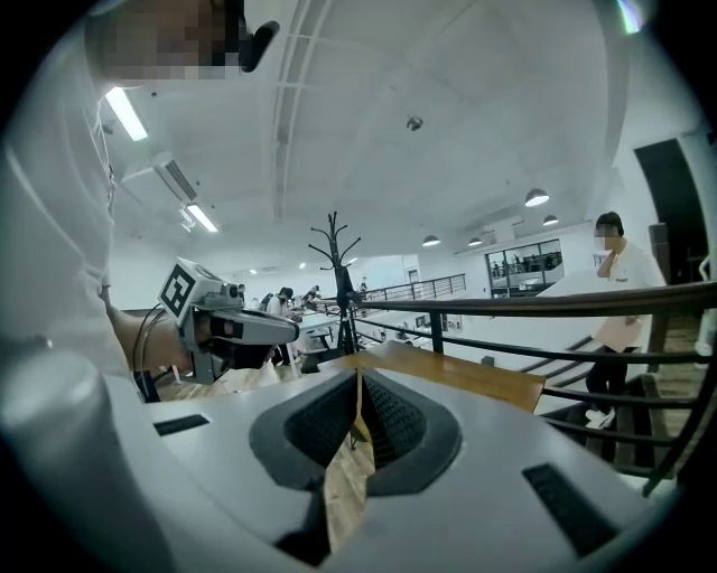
- farther object (the point at [205, 252] | the point at [393, 155]): point at [205, 252]
- d_depth(the point at [418, 197], the coat rack at pixel [336, 269]) (m): 3.24
- estimated depth of the point at [310, 255] (m): 4.81
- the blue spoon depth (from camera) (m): No blue spoon visible.
